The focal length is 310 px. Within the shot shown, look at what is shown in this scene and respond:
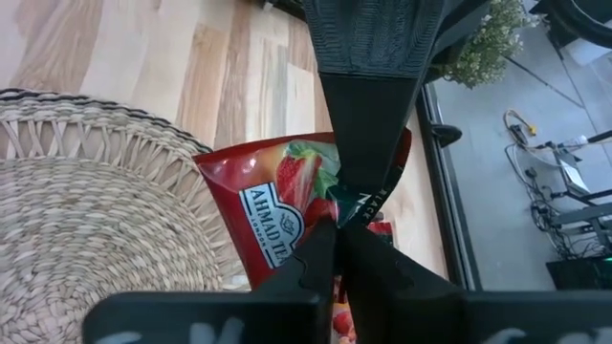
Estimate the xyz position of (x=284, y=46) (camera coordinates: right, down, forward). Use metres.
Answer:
(-0.034, -0.189, 0.461)

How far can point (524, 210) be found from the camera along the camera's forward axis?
8.045 ft

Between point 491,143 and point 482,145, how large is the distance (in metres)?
0.15

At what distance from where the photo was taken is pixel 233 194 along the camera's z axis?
10.8cm

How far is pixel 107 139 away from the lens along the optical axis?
0.28m

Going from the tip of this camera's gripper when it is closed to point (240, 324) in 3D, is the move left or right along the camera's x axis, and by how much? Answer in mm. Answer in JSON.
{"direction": "left", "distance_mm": 18}

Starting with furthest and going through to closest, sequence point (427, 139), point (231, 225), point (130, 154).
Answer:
point (427, 139), point (130, 154), point (231, 225)

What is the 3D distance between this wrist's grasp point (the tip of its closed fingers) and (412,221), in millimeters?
381

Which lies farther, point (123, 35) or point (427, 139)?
point (427, 139)

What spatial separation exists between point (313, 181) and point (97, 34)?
1.108ft

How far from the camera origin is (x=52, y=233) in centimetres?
23.5

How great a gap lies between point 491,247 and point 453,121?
1.00 m

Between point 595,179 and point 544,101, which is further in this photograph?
point 544,101

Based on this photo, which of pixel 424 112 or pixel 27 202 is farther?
pixel 424 112

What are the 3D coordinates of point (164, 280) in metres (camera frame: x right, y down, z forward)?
(-0.121, 0.091, 0.262)

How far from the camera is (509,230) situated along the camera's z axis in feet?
7.31

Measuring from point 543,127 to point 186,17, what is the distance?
12.958ft

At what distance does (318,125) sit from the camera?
434 millimetres

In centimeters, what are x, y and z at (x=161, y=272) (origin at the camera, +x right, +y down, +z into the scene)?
(-12.4, 8.5, 26.3)

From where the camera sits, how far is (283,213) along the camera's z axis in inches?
4.24

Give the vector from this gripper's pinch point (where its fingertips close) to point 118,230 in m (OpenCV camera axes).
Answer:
(-0.169, 0.029, 0.149)

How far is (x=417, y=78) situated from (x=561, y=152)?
375.2 centimetres

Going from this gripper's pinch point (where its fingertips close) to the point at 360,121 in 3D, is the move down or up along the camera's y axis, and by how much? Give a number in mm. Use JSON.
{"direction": "up", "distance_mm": 34}

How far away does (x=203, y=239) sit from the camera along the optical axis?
291 mm

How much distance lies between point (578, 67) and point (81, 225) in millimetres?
5615

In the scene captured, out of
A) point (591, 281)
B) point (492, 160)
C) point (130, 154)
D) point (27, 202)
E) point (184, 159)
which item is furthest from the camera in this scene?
point (492, 160)

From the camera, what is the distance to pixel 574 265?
214.4 cm
